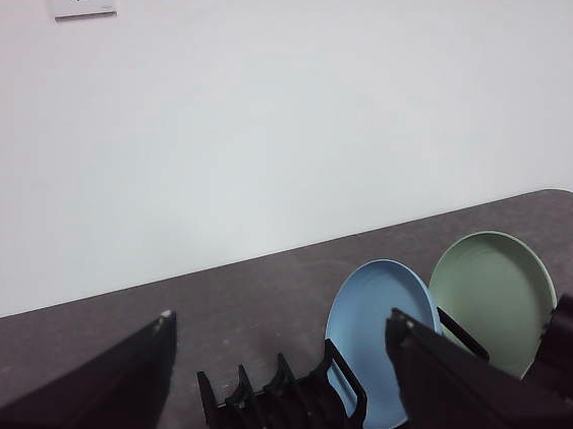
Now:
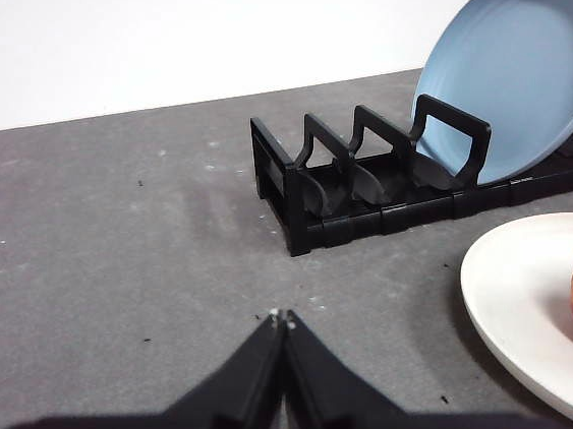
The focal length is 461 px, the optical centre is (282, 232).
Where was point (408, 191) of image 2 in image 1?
[316, 428]
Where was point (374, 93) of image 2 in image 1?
[310, 271]
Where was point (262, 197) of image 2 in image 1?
[208, 424]
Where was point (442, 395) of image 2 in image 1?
out of view
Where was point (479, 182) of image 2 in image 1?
[364, 427]
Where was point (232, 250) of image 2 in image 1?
out of view
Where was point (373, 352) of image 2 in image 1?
out of view
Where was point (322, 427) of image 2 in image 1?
on the gripper
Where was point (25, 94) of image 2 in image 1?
[17, 289]
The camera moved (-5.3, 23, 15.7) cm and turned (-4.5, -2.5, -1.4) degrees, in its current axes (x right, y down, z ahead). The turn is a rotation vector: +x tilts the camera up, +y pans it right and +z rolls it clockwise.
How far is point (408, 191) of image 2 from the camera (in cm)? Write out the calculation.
Same point in image 1: (316, 428)
Lens distortion: small
With the camera's turn undone = (316, 428) rotated by (4.5, 2.5, 1.4) degrees = (331, 388)
Disparity in y = 388 - 191 = 197 px
Pixels from centre = 388 - 232 = 156 px
Depth = (focal length * move down - pixels from centre * move ahead) / disparity = (461 * 23 - 156 * 15.7) / 197 = (10603 - 2449.2) / 197 = 8153.8 / 197 = 41.4 cm
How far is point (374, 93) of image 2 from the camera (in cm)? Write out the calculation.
Same point in image 1: (310, 271)
Lens distortion: small
With the camera's turn undone = (310, 271) rotated by (4.5, 2.5, 1.4) degrees = (330, 236)
Disparity in y = 236 - 93 = 143 px
Pixels from centre = 236 - 232 = 4 px
Depth = (focal length * move down - pixels from centre * move ahead) / disparity = (461 * 23 - 4 * 15.7) / 143 = (10603 - 62.8) / 143 = 10540.2 / 143 = 73.7 cm
